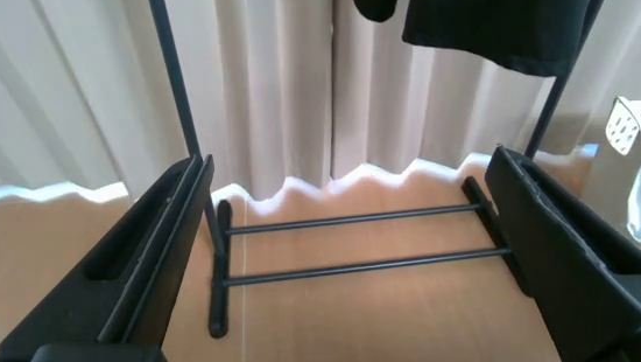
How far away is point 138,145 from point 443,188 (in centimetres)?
92.4

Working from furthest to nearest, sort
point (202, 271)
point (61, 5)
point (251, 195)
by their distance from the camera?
point (251, 195) > point (202, 271) > point (61, 5)

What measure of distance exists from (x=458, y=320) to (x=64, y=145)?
1139 mm

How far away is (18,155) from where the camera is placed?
1.084 meters

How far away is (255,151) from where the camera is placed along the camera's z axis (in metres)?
1.062

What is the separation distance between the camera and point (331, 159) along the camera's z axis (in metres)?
1.139

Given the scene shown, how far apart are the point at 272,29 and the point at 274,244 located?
0.553 metres

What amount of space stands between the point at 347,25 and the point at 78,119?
74.6cm

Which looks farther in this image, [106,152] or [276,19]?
[106,152]

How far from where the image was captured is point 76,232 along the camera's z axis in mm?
1095

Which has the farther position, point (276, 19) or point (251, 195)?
point (251, 195)

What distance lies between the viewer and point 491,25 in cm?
50.0

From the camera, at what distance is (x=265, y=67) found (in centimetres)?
93.5

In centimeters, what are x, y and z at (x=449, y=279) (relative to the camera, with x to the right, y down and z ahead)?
(32.5, 24.9, 95.8)

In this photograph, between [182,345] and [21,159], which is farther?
[21,159]

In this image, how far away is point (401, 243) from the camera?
3.440 feet

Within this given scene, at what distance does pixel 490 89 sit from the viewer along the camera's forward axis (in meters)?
1.106

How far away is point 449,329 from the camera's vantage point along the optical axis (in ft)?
2.818

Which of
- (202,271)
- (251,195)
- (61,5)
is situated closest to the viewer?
(61,5)

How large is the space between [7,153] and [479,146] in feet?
4.748

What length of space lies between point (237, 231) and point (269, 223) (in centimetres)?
9.8

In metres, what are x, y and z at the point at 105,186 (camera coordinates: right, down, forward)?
(-0.668, 0.016, 1.177)

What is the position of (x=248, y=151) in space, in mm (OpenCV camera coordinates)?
(-200, -84, 1068)
